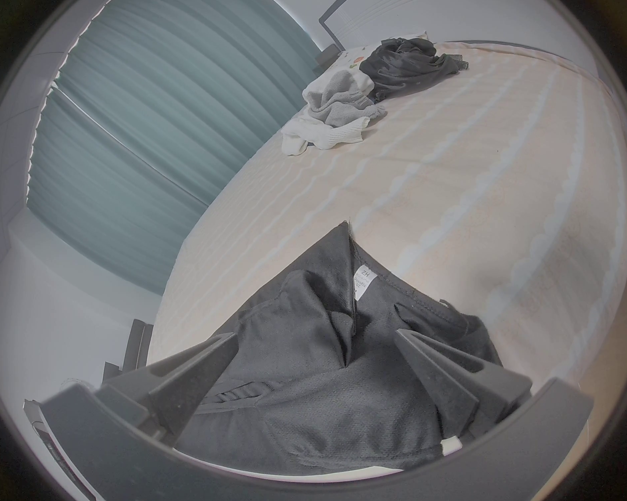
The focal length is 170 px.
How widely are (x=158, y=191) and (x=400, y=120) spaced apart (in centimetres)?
194.5

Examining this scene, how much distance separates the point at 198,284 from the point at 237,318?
0.329m

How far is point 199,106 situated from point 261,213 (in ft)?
4.735

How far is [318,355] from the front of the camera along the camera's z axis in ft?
0.488

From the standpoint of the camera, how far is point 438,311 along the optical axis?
10.8cm

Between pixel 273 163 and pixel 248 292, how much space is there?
501mm

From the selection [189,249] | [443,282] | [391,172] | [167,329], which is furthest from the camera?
[189,249]

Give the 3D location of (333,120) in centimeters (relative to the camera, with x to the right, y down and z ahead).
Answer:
(4.4, -28.4, 32.1)

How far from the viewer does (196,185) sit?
136.5cm

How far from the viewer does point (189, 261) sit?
724 mm

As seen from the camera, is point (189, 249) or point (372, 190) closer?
point (372, 190)

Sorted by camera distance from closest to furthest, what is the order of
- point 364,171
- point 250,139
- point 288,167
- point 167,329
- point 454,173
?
point 454,173 → point 364,171 → point 288,167 → point 167,329 → point 250,139

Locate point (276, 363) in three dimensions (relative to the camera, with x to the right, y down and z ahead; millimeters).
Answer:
(-40, 126, 170)

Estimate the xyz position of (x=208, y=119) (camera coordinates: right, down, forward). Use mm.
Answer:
(-860, -1072, 1056)

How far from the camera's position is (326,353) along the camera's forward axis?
144 mm

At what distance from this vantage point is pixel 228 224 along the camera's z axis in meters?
0.555

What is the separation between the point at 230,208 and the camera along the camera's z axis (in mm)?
661

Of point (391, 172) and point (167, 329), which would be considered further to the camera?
point (167, 329)

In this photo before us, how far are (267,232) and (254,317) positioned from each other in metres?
0.165

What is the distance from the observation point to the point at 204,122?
3.483 ft

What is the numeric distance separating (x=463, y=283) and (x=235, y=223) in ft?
1.780

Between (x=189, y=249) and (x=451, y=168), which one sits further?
(x=189, y=249)

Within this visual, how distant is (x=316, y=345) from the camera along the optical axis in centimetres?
15.5
